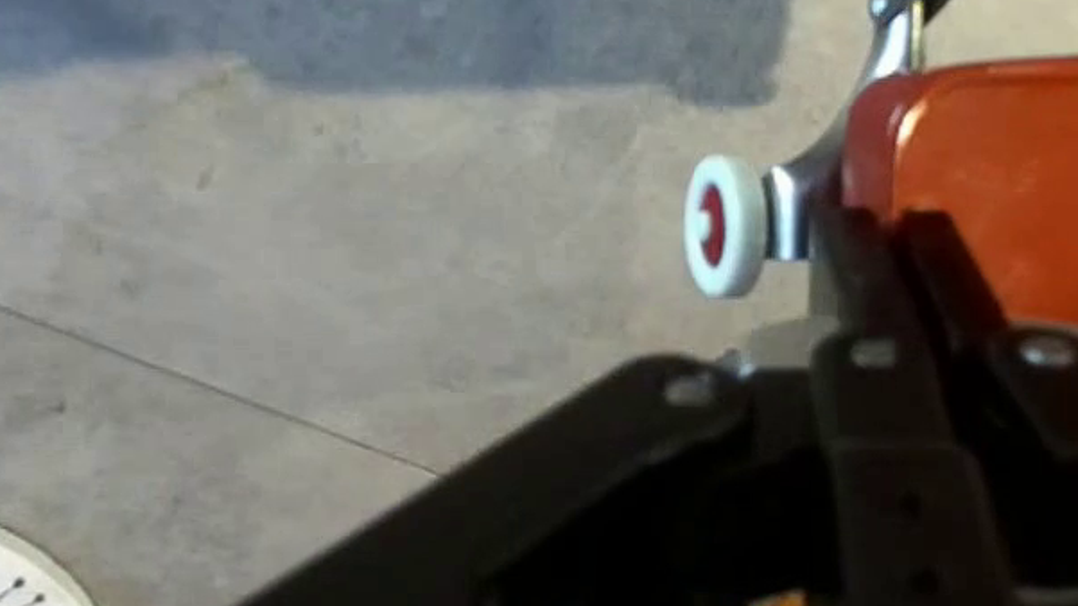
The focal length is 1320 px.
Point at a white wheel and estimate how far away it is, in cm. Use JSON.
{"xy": [729, 223], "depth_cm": 19.4}
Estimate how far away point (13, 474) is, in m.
0.293
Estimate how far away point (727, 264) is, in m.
0.196
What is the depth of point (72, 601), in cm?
30.0
